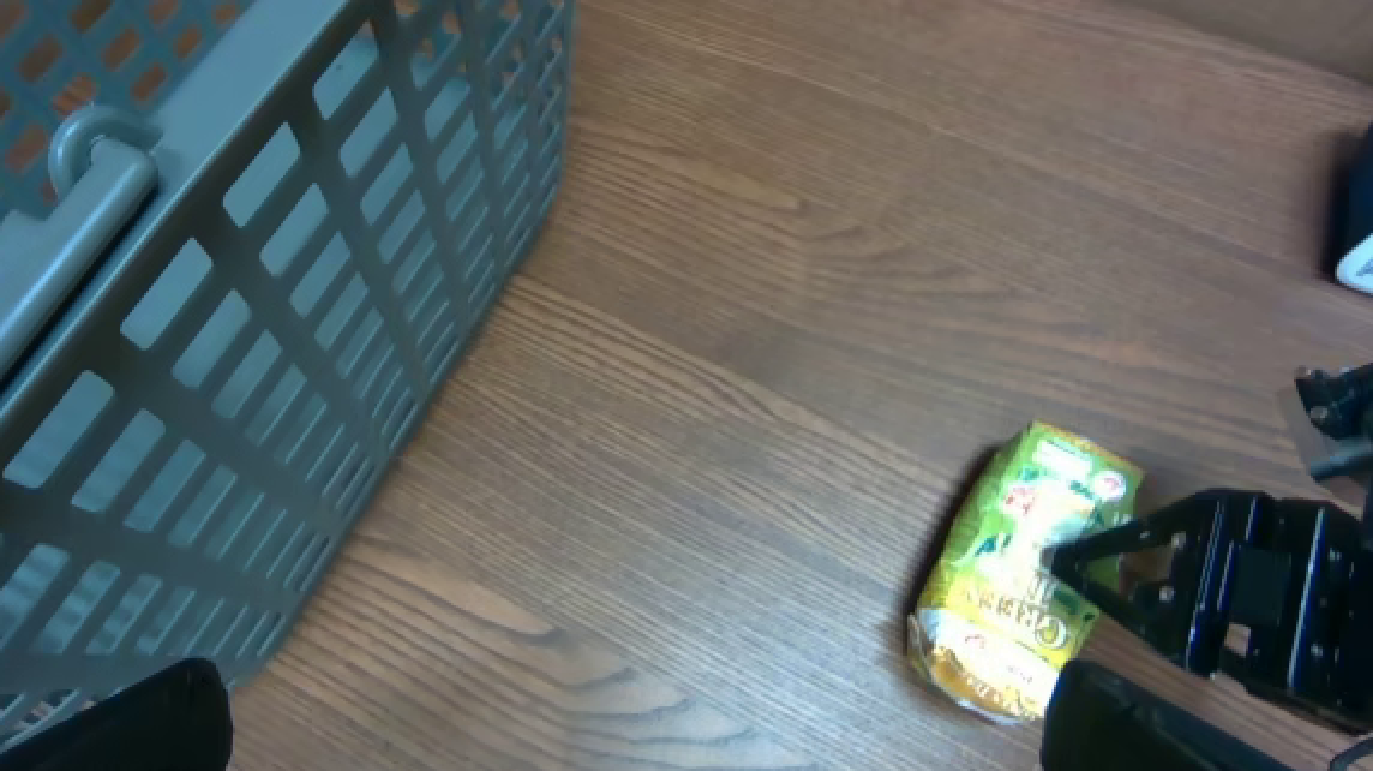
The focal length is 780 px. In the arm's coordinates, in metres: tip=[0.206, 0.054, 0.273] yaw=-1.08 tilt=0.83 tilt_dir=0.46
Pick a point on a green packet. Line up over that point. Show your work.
Green packet: pixel (999, 623)
Spot straight below the gripper: (601, 727)
Offset right in the image ~ 0.173 m
Offset up in the image ~ 0.042 m
Image right, in the arm's axes = (cos(yaw), sin(yaw)) = (cos(-1.08), sin(-1.08)) = (0.471, -0.882)
Image up, in the arm's axes = (-sin(yaw), cos(yaw)) = (0.882, 0.471)
Move = offset right * image right + offset up * image up = 0.173 * (0.471, -0.882) + 0.042 * (0.882, 0.471) = (0.119, -0.133) m
Goal = tip + move = (0.206, 0.054) + (0.119, -0.133) = (0.325, -0.079) m
Length of the move = sqrt(0.119**2 + (-0.133)**2) = 0.178 m
Lined up before moving (within 0.02 m)? 0.178 >= 0.02, so no
